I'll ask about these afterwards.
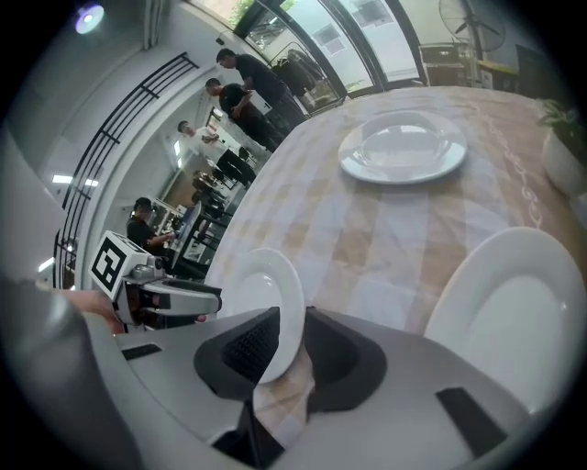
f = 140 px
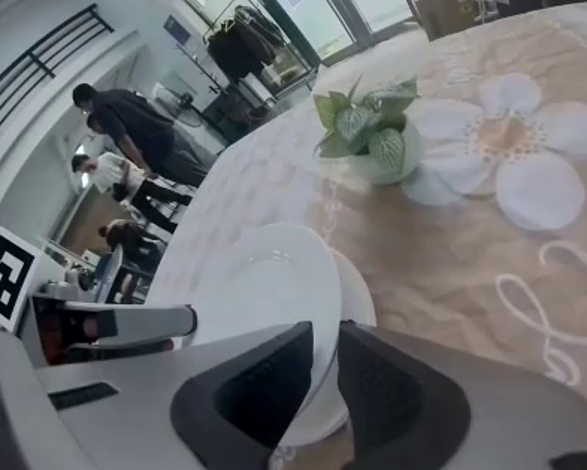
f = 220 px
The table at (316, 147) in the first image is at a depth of twenty-three centimetres.
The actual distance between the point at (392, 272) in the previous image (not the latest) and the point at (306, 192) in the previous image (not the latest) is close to fourteen centimetres.
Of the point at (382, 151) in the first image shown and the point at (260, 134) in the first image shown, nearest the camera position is the point at (382, 151) in the first image shown.
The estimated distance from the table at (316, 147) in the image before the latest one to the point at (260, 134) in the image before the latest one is two hundred nine centimetres.
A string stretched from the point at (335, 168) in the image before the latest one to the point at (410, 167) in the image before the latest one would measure nine centimetres.
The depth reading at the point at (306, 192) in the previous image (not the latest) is eighteen centimetres.
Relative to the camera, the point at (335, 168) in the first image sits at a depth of seventeen centimetres.
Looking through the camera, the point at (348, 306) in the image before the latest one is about nine centimetres away.
